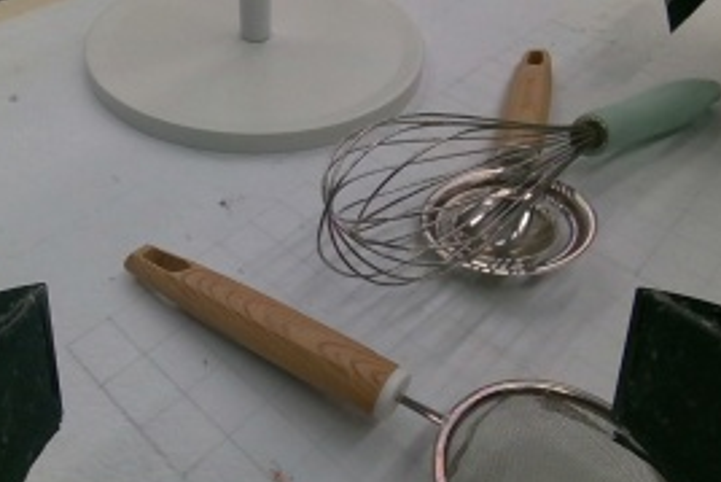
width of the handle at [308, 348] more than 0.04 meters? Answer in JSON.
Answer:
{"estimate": false}
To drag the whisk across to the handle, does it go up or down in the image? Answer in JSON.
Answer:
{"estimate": "down"}
